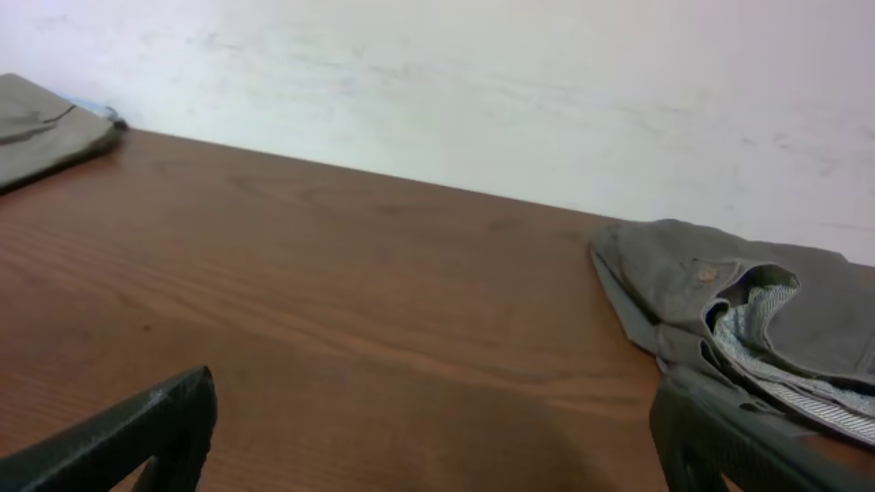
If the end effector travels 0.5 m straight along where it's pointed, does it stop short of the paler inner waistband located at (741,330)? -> No
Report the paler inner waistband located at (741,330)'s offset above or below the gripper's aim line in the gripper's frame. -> 13.9 cm down
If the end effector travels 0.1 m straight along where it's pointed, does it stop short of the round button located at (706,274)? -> Yes
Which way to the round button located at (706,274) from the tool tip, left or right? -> Right
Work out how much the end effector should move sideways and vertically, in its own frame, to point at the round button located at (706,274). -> 21.4 cm to the right, 9.5 cm down
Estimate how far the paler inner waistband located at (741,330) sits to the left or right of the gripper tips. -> 24.7 cm to the right
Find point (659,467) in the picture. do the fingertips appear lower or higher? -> Higher
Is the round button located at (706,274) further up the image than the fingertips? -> Yes
